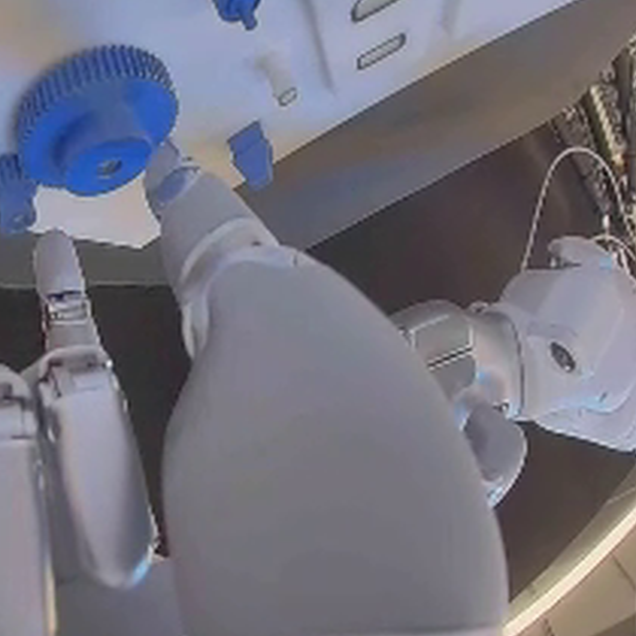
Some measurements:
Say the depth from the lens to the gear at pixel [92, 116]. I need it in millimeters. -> 107 millimeters
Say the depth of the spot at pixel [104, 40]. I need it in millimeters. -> 101 millimeters
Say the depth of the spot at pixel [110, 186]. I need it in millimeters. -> 138 millimeters
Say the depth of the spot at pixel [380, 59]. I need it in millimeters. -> 186 millimeters
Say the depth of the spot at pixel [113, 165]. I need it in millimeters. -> 129 millimeters
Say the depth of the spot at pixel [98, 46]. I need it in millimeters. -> 102 millimeters
